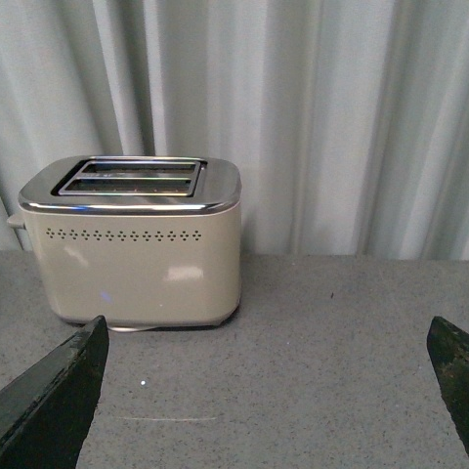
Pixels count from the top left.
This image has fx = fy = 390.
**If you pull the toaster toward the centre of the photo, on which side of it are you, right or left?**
right

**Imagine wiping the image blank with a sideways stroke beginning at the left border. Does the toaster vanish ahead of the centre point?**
yes

